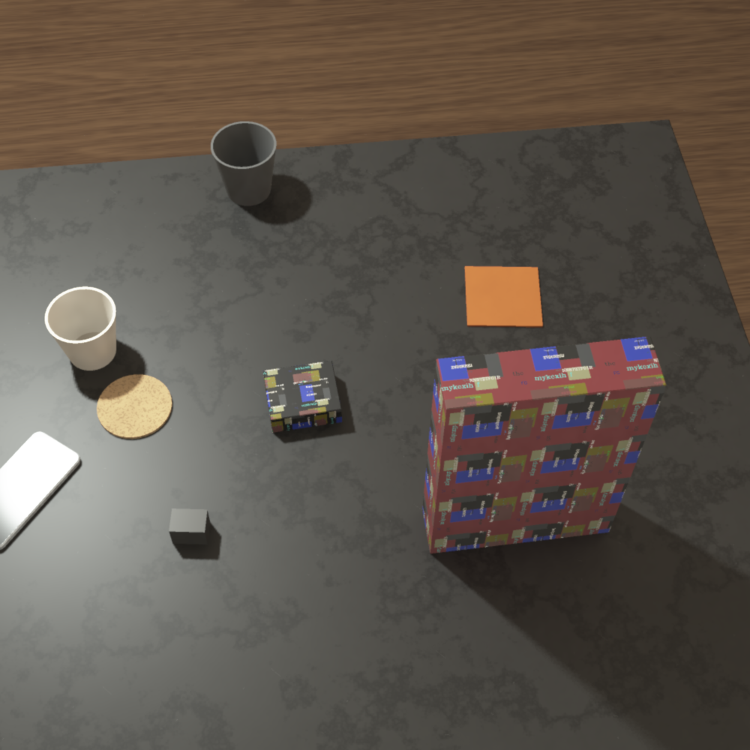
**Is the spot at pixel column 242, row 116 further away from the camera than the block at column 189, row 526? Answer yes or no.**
yes

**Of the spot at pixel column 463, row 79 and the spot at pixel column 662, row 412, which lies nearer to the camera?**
the spot at pixel column 662, row 412

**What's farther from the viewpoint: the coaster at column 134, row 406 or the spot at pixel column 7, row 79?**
the spot at pixel column 7, row 79

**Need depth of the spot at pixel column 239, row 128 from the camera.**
1.57 meters

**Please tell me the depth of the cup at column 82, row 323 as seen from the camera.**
1.45 meters

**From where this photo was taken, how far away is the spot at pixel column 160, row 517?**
1.33 meters

